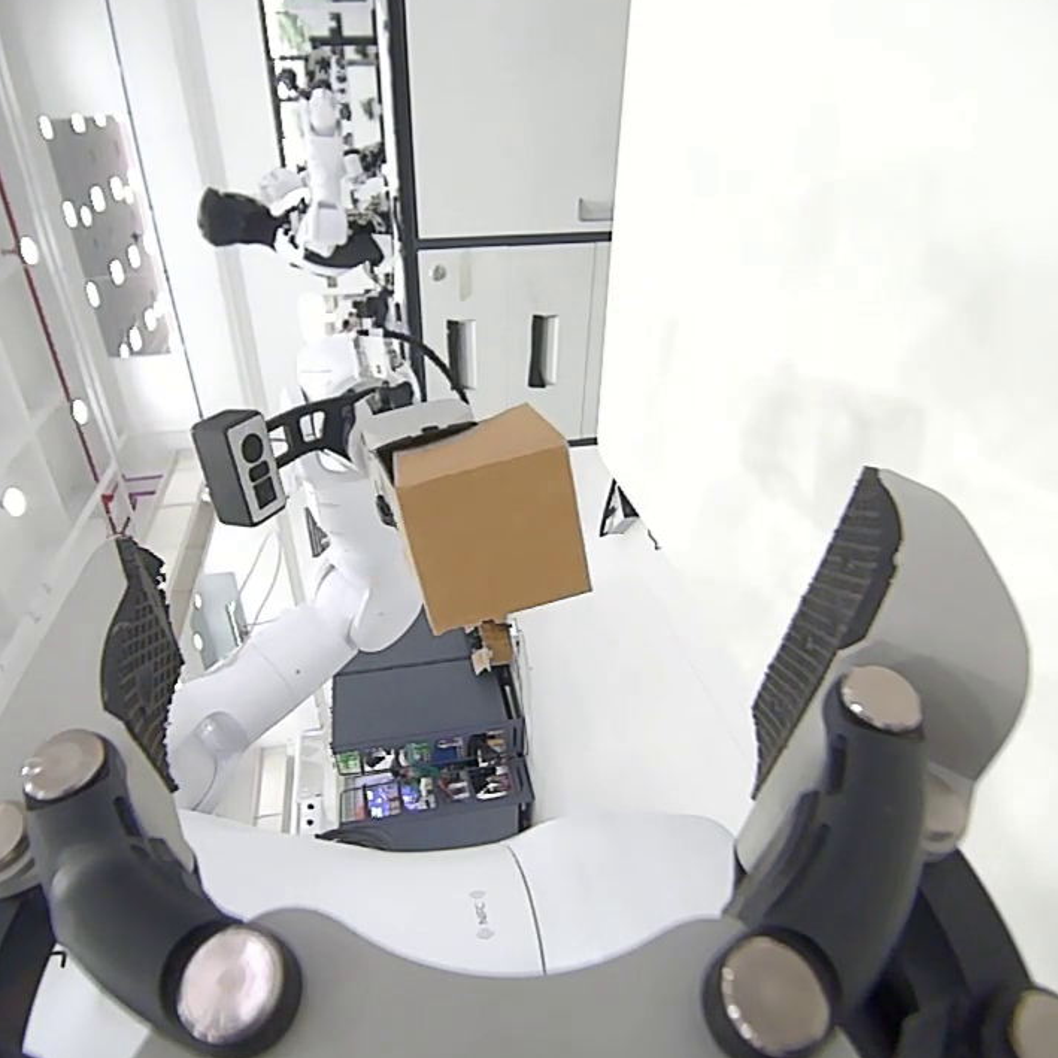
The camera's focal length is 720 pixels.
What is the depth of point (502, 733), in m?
5.608
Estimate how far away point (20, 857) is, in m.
0.075
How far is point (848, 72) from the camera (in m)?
0.398
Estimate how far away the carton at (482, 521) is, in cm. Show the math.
True size ≈ 8.3 cm
Edges: (408, 546), (576, 491)
Apparent size = √((576 − 408)² + (546 − 491)²) = 177 px
Distance from the camera = focal length × true size ÷ apparent size = 720 × 8.3 ÷ 177 = 33.8 cm
